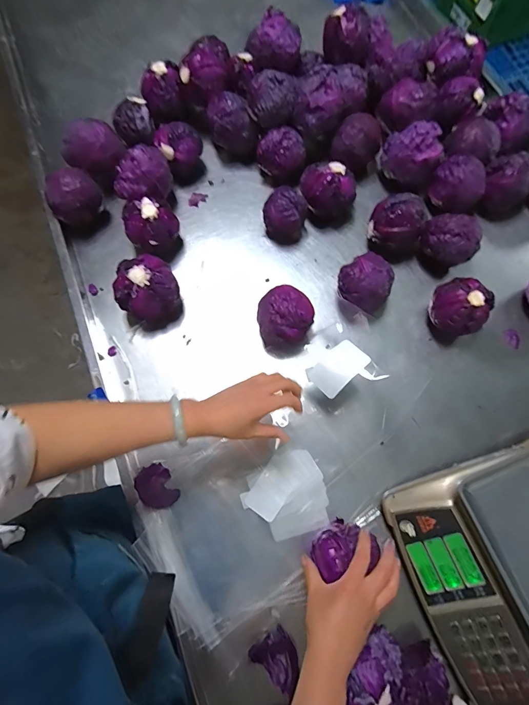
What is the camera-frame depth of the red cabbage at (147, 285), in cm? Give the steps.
Opposite edges: (148, 254), (148, 324)
Real size across the view ≈ 13.7 cm
Size in the image = 324 - 254 = 70 px
Focal length ≈ 350 px
Distance from the camera = focal length * real size / size in the image = 350 * 13.7 / 70 = 68.5 cm
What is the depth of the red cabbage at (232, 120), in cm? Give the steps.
Opposite edges: (219, 93), (245, 158)
Real size across the view ≈ 16.1 cm
Size in the image = sqrt((245 - 219)^2 + (158 - 93)^2) = 70 px
Distance from the camera = focal length * real size / size in the image = 350 * 16.1 / 70 = 80.5 cm
